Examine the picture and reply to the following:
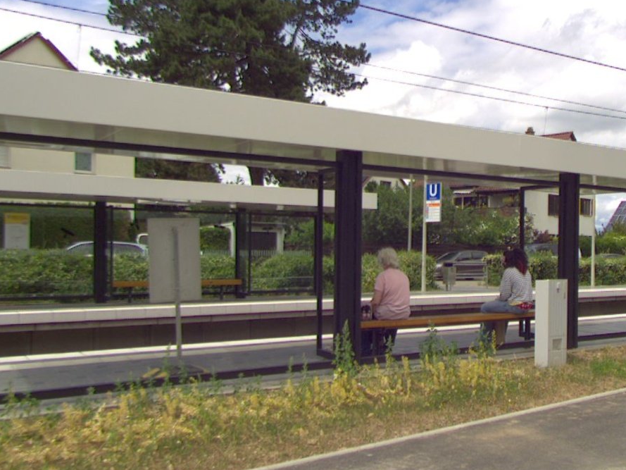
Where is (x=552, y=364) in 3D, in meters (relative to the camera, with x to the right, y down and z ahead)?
(2.84, 1.48, 7.98)

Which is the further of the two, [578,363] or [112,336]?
[112,336]

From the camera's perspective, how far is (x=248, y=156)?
7.10 metres

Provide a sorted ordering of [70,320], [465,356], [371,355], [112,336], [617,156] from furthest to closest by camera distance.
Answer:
[112,336]
[70,320]
[617,156]
[465,356]
[371,355]

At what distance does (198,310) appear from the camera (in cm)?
1616

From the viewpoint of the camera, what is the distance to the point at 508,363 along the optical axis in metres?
8.03

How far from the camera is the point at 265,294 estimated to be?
2020cm

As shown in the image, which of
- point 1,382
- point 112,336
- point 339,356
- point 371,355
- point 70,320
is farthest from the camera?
point 112,336

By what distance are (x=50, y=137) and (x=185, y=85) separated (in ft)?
4.04

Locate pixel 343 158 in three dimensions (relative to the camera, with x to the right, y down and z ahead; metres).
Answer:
(0.35, -0.80, 7.63)

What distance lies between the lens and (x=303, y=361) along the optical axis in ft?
24.2

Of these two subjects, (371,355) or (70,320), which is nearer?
(371,355)

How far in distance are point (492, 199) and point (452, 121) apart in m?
43.1

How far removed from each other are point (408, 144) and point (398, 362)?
2.45 metres

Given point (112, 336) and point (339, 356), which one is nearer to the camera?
point (339, 356)

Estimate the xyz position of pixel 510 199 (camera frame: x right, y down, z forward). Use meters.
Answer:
(13.23, -2.31, 45.60)

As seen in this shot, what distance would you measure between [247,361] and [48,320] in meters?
7.97

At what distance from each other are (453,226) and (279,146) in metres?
30.1

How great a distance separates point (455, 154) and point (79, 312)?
968 cm

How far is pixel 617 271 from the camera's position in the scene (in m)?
27.4

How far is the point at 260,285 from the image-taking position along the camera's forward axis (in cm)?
2047

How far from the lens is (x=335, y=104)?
24.3 ft

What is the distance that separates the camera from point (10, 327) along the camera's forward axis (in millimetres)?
14527
